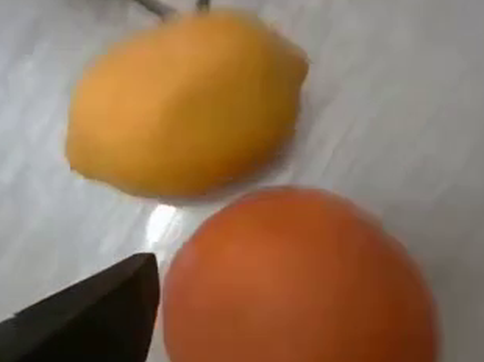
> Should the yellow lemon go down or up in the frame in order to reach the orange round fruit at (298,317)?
down
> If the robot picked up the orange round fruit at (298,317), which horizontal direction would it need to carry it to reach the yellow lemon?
left
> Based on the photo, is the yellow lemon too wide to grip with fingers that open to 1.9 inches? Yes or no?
yes
